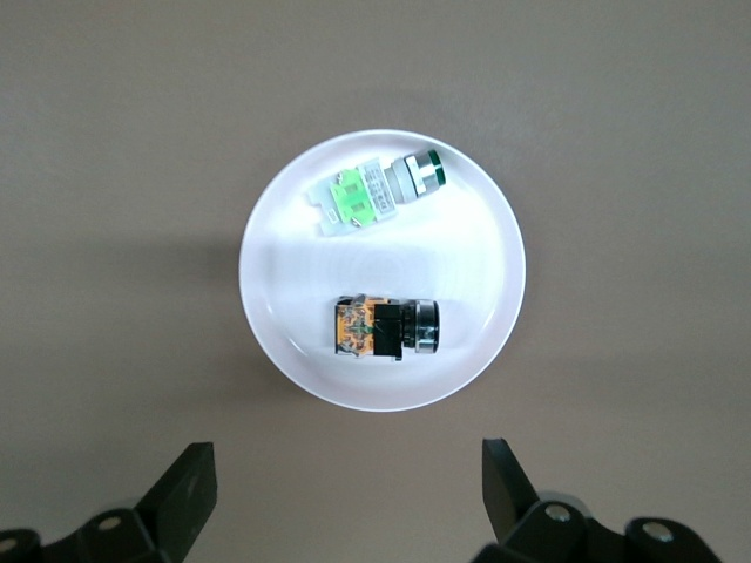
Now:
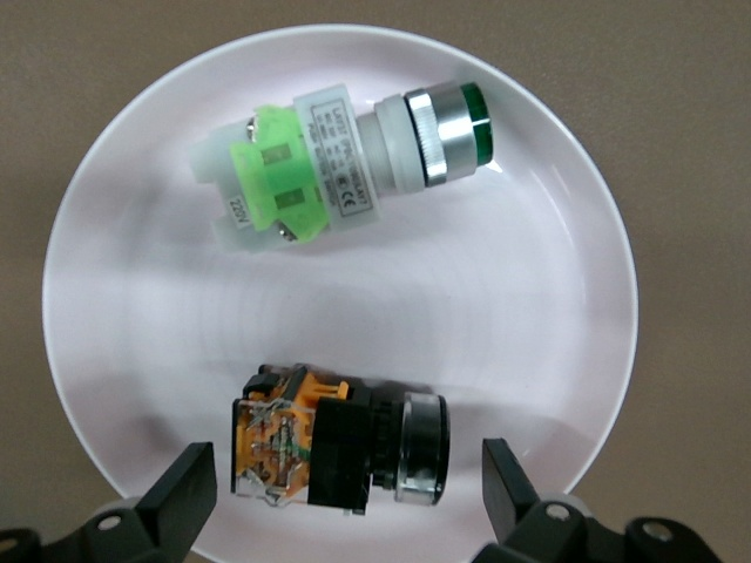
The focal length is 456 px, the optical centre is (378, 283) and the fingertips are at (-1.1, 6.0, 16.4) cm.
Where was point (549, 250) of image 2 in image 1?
[481, 225]
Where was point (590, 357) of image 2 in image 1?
[506, 278]
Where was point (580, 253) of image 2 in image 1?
[495, 226]
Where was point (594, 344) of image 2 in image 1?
[507, 271]
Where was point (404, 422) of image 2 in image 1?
[417, 312]
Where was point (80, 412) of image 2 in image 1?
[256, 324]
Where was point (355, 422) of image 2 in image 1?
[393, 313]
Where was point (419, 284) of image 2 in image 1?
[419, 247]
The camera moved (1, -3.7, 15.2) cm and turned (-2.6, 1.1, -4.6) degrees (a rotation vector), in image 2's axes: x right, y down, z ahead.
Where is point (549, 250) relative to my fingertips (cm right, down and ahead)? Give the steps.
Same point in image 1: (481, 225)
Lens distortion: small
Corrected for the turn = (481, 225) rotated by (2.6, -1.1, 4.6) degrees = (478, 212)
Parallax in x = 478 - 549 = -71 px
Pixels from centre = 478 - 378 = 100 px
Depth = (focal length * move right - pixels from centre * move ahead) / parallax = (456 * 1 - 100 * 15.2) / (-71) = (456 - 1520) / (-71) = -1064 / (-71) = 15.0 cm
Right of the camera = (x - centre x) * depth / focal length = (549 - 378) * 15.0 / 456 = 5.6 cm
Down from the camera = (y - centre y) * depth / focal length = (250 - 283) * 15.0 / 456 = -1.1 cm
From the fingertips = (right, down, depth) - fingertips = (5.6, -1.1, 15.0) - (-1.1, 6.0, 16.4) = (6.7, -7.1, -1.4) cm
Would the fingertips close on that exact spot? no
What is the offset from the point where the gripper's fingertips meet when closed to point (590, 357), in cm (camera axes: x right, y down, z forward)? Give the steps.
Same point in image 1: (506, 278)
Lens distortion: small
Corrected for the turn = (506, 278) rotated by (2.6, -1.1, 4.6) degrees = (498, 267)
Parallax in x = 498 - 590 = -92 px
Pixels from centre = 498 - 378 = 120 px
Depth = (focal length * move right - pixels from centre * move ahead) / parallax = (456 * 1 - 120 * 15.2) / (-92) = (456 - 1824) / (-92) = -1368 / (-92) = 14.9 cm
Right of the camera = (x - centre x) * depth / focal length = (590 - 378) * 14.9 / 456 = 6.9 cm
Down from the camera = (y - centre y) * depth / focal length = (357 - 283) * 14.9 / 456 = 2.4 cm
From the fingertips = (right, down, depth) - fingertips = (6.9, 2.4, 14.9) - (-1.1, 6.0, 16.4) = (8.0, -3.6, -1.5) cm
Would the fingertips close on that exact spot? no
